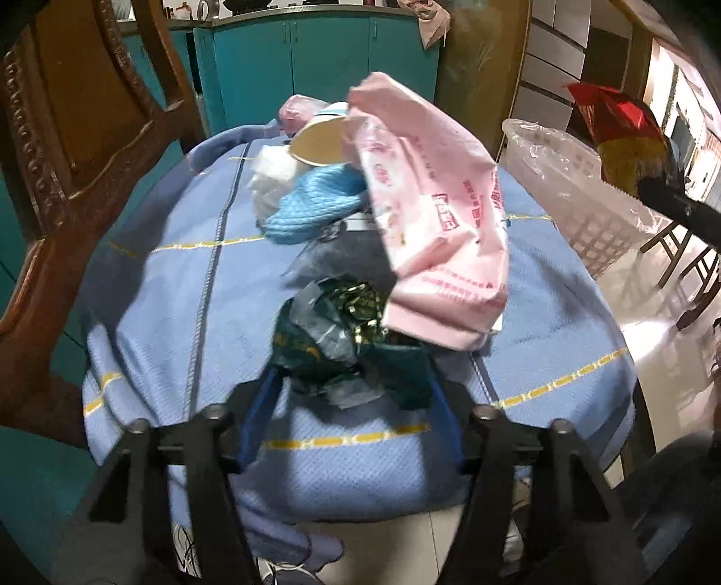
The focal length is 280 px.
range the spot at pixel (477,116) to the spot at pixel (568,315) (centimetres): 127.4
true distance the tipped paper cup at (320,144) to the spot at pixel (379,101) (centimetres): 5.8
3D dist the large pink plastic pack at (432,216) to the spot at pixel (542,152) (centimetres): 24.4
the light blue cloth at (311,211) or the spot at pixel (208,277) in front: light blue cloth at (311,211)
